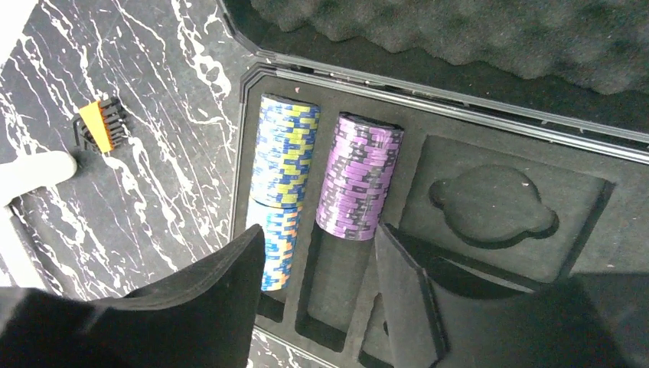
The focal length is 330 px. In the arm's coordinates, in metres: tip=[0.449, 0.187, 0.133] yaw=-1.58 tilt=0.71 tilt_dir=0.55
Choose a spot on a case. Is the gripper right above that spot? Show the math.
Case: pixel (516, 139)
Going straight down, the gripper lands at: (353, 201)
Gap right in the picture ≈ 0.079 m
Gap up in the picture ≈ 0.036 m
Picture right, in the arm's axes = (cos(yaw), sin(yaw)) = (cos(-1.58), sin(-1.58)) = (-0.009, -1.000)
Picture up, in the arm's axes = (-sin(yaw), cos(yaw)) = (1.000, -0.009)
Move = gap right × picture right + gap up × picture up = 0.079 × (-0.009, -1.000) + 0.036 × (1.000, -0.009) = (0.035, -0.079) m
Goal = tip + move = (0.449, 0.187) + (0.035, -0.079) = (0.484, 0.108) m
Distance to move = √(0.035² + (-0.079)²) = 0.086 m
Lined up (within 0.02 m)? 0.086 ≥ 0.02, so no
